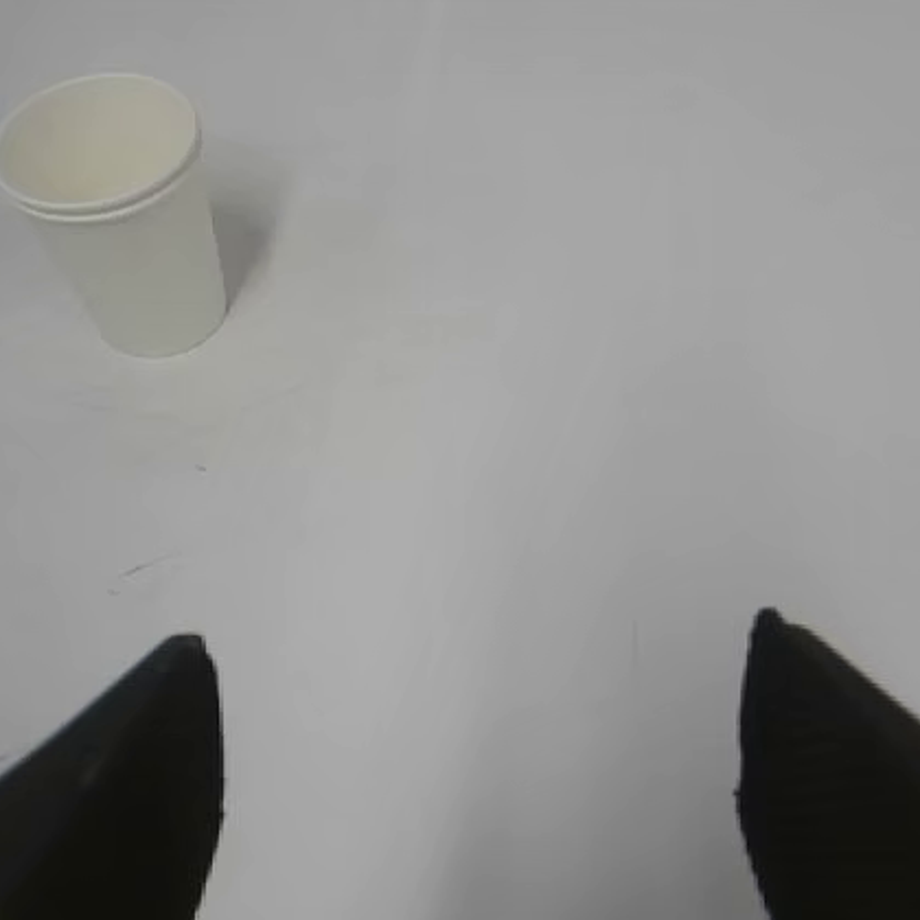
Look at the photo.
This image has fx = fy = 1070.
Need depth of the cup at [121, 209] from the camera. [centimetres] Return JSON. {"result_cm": 36.3}
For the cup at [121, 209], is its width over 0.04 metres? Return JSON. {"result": true}
